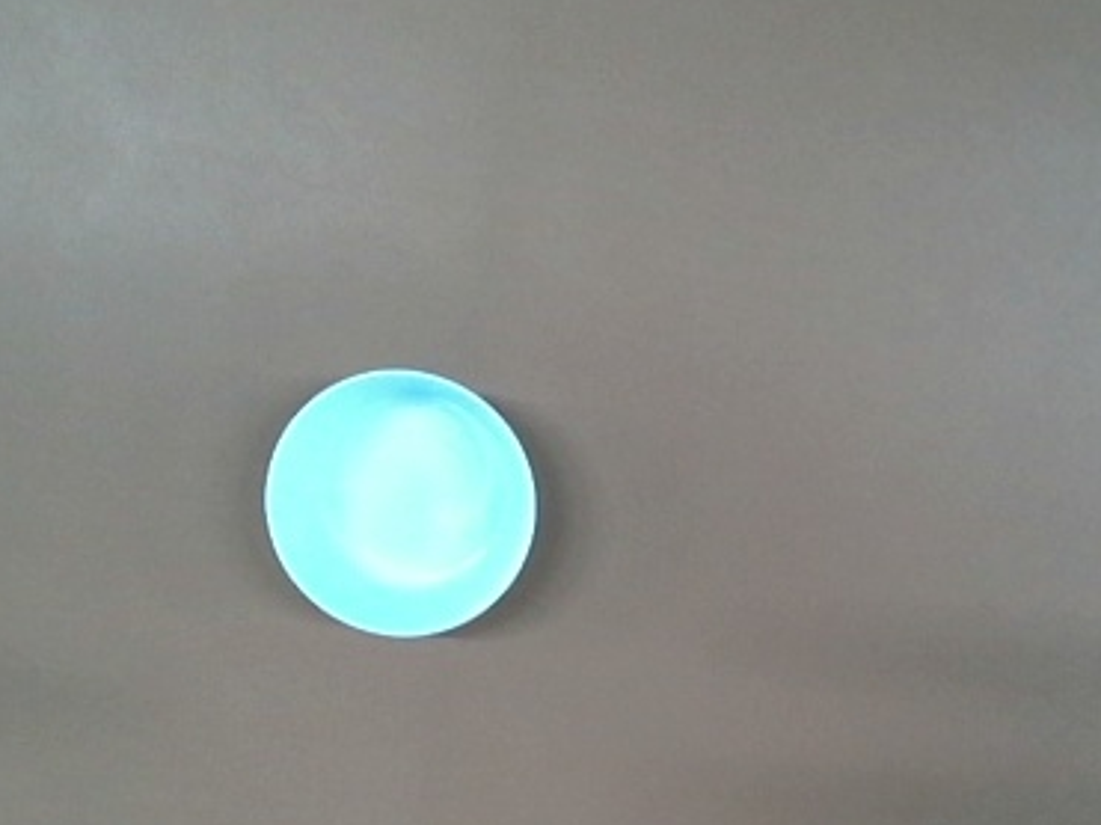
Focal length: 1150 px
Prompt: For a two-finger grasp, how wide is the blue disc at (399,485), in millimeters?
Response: Approximately 123 millimeters.

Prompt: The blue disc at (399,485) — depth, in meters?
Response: I'd say 0.548 meters.

